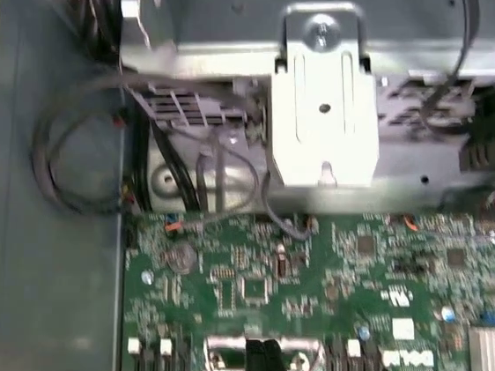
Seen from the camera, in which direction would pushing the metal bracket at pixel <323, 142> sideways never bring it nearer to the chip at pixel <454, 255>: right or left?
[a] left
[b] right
a
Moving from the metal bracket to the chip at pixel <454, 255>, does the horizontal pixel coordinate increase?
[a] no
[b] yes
b
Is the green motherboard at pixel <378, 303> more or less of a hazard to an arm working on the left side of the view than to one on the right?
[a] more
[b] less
b
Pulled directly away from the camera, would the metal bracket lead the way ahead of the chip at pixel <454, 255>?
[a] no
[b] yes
a
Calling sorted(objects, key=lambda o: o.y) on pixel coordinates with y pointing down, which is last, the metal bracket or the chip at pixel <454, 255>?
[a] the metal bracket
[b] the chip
b
